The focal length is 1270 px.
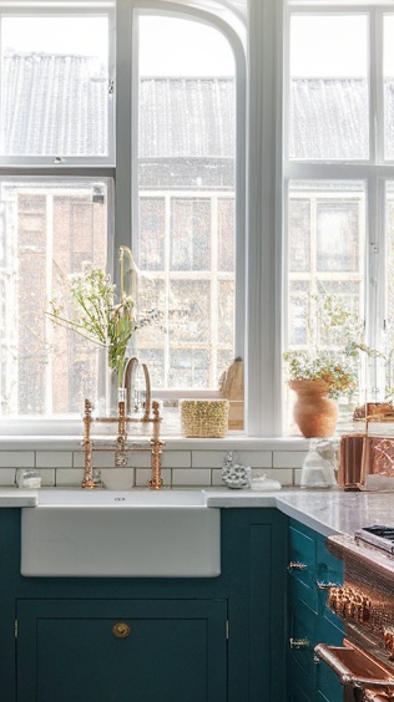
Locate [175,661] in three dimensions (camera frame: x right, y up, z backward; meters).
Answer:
(-0.07, -1.00, -4.03)

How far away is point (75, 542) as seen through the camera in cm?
399

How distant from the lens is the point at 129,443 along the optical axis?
4.68 m

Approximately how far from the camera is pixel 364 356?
482 centimetres

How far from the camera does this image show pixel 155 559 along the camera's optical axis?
13.1ft

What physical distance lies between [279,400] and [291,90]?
46.4 inches

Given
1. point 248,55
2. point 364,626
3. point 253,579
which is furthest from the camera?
point 248,55

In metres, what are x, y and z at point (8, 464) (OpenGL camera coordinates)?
(-0.69, -0.42, -4.61)

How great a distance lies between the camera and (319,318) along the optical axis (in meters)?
4.84

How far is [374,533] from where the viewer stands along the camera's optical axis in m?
2.98

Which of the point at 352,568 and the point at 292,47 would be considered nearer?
the point at 352,568

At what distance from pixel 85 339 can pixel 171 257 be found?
45 centimetres

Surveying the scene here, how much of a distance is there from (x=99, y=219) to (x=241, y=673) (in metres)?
1.81

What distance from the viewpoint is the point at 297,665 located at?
3.88 m

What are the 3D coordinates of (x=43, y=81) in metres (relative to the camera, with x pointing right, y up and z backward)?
(-0.59, 1.03, -4.89)

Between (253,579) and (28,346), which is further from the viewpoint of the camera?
(28,346)

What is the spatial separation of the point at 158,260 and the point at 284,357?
603 mm

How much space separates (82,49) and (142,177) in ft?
1.80

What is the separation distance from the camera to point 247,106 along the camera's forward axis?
4.82 meters

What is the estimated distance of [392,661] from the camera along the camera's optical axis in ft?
8.51

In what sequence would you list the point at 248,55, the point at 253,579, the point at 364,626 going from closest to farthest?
the point at 364,626 → the point at 253,579 → the point at 248,55

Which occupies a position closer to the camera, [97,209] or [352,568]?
[352,568]

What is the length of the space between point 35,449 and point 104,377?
1.32ft
